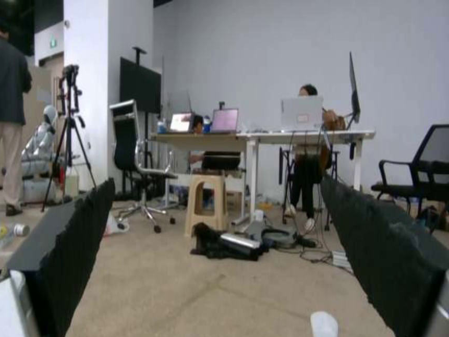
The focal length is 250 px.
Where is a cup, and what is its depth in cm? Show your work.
Pixel: (325, 330)
Endpoints: (312, 331), (338, 331)
Size in the image = 338 − 312 = 26 px
Physical size ≈ 11.0 cm
Depth = focal length × physical size / size in the image = 250 × 11.0 / 26 = 105.8 cm
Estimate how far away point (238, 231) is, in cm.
244.2
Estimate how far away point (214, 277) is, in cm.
149.9
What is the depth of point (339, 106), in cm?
388.0
